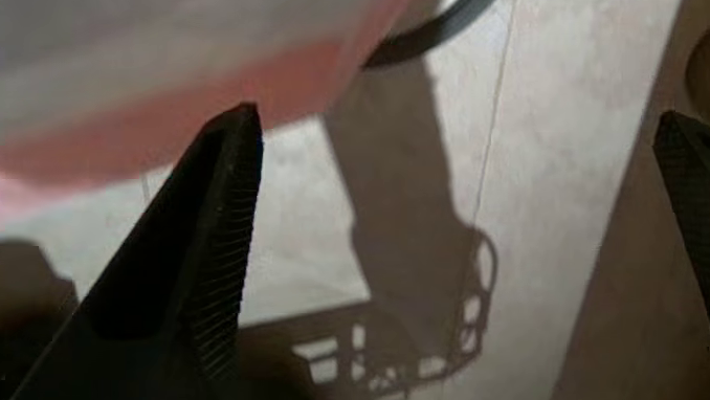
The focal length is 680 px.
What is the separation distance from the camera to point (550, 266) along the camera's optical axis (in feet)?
2.487

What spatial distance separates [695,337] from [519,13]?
645 mm

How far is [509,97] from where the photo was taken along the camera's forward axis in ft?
1.957

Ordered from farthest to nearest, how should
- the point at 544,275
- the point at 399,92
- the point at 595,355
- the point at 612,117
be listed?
the point at 595,355 → the point at 544,275 → the point at 612,117 → the point at 399,92

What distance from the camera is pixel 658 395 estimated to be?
40.23 inches

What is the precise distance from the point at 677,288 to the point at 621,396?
214 mm

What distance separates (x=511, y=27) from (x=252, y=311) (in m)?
0.355

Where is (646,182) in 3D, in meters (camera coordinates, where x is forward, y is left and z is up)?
(0.719, -0.319, 0.019)

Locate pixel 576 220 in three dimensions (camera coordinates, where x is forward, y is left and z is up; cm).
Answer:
(72.4, -24.1, -2.2)

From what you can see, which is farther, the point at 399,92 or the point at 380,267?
the point at 380,267

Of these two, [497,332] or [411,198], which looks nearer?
[411,198]

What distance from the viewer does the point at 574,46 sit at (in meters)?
0.582

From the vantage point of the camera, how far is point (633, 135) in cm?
67.3

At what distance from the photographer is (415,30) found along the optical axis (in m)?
0.529

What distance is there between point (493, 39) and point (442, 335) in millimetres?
364

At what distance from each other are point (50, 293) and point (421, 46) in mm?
368

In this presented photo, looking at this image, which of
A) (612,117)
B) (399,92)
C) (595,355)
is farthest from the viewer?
(595,355)

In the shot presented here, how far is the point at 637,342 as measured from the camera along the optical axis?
0.913 metres

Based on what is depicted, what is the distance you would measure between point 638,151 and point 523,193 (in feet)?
0.443

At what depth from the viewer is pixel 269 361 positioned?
0.714m

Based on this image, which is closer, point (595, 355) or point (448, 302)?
point (448, 302)

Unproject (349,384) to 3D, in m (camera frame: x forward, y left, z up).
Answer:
(0.778, 0.005, -0.206)

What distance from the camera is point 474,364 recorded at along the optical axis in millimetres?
827
